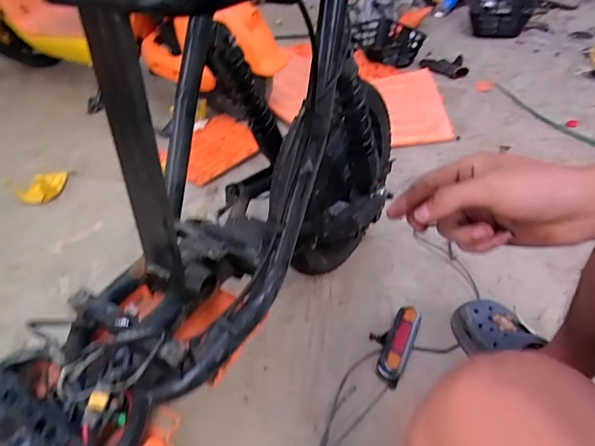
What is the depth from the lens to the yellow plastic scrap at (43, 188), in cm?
119.6
